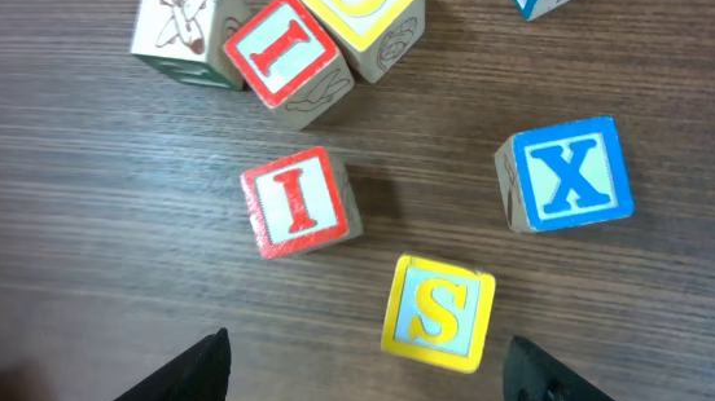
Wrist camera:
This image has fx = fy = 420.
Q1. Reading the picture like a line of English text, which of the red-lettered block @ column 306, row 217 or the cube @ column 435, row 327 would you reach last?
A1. the cube

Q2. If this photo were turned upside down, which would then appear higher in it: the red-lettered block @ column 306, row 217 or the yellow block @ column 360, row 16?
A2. the red-lettered block

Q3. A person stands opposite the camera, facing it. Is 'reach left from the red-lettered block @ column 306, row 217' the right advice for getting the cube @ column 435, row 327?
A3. yes

